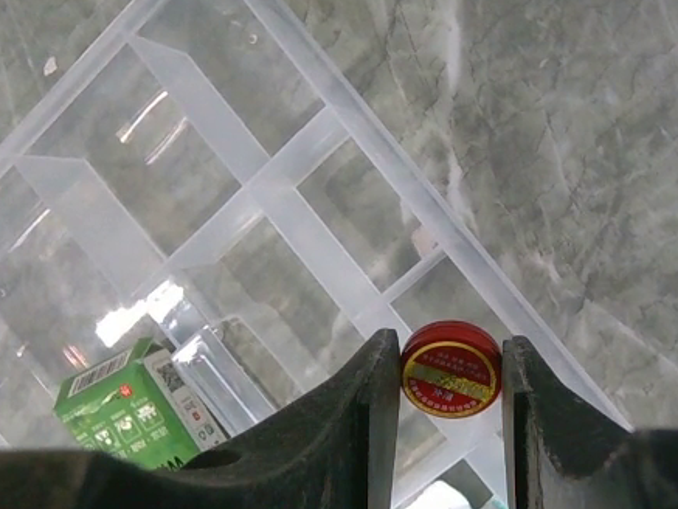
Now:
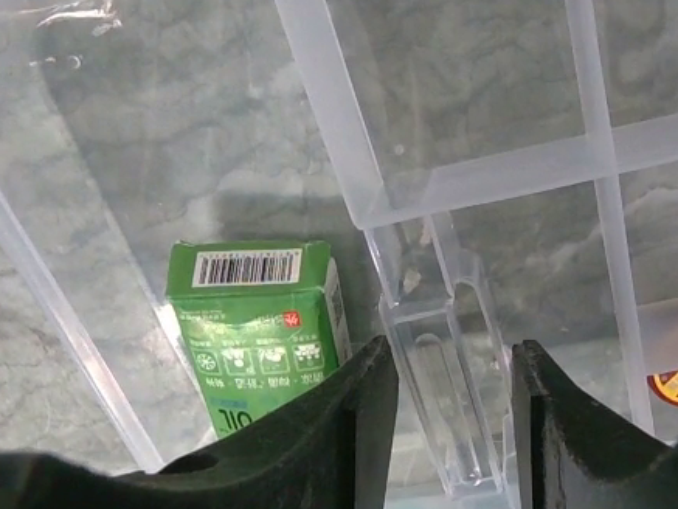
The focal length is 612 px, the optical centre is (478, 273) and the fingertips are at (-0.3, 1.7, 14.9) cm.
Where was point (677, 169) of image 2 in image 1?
[358, 260]
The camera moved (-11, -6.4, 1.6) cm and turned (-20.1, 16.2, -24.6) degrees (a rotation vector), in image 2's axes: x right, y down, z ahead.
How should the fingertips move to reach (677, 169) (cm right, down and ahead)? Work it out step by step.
Same point in image 1: (358, 260)
Lens distortion: small
Without the rotation = (358, 260) rotated by (20.1, -16.2, 24.6) degrees = (217, -77)
Disparity in x = 217 − 677 = -460 px
Pixels from centre = 217 − 478 = -261 px
Depth = (focal length × move right − pixels from centre × move ahead) / disparity = (612 × (-11) − (-261) × 1.6) / (-460) = (-6732 − (-417.6)) / (-460) = -6314.4 / (-460) = 13.7 cm
Right of the camera = (x − centre x) × depth / focal length = (677 − 478) × 13.7 / 612 = 4.5 cm
Down from the camera = (y − centre y) × depth / focal length = (169 − 273) × 13.7 / 612 = -2.3 cm
From the fingertips = (right, down, depth) − fingertips = (4.5, -2.3, 13.7) − (-0.3, 1.7, 14.9) = (4.8, -4.0, -1.2) cm
Would closing now pinch that exact spot? no
